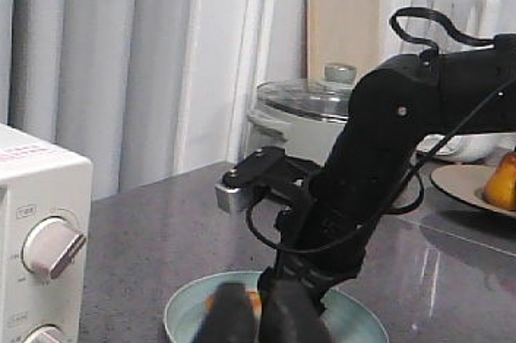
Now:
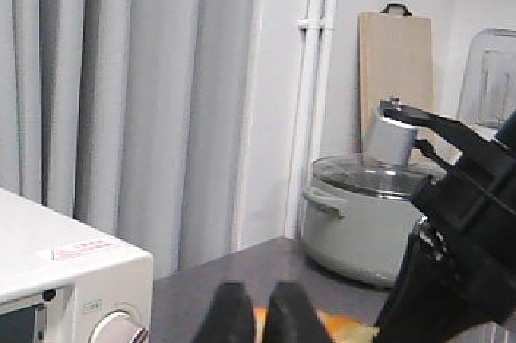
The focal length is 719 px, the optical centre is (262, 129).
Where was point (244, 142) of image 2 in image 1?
[188, 63]
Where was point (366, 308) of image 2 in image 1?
hidden
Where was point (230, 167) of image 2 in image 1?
[173, 88]
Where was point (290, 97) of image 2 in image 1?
[235, 18]
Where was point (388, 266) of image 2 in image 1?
hidden
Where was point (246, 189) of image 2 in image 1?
[189, 111]
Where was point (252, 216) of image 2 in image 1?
[194, 139]
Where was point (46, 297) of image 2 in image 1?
out of view
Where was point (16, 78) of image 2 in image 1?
out of view
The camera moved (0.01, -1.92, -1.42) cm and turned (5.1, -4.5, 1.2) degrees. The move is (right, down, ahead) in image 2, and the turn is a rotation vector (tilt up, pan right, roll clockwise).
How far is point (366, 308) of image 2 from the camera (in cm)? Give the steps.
Match in image 1: hidden, so can't triangulate
Estimated depth ≈ 88.1 cm
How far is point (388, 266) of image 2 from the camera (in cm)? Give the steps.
Match in image 1: hidden, so can't triangulate
Estimated depth ≈ 93.7 cm
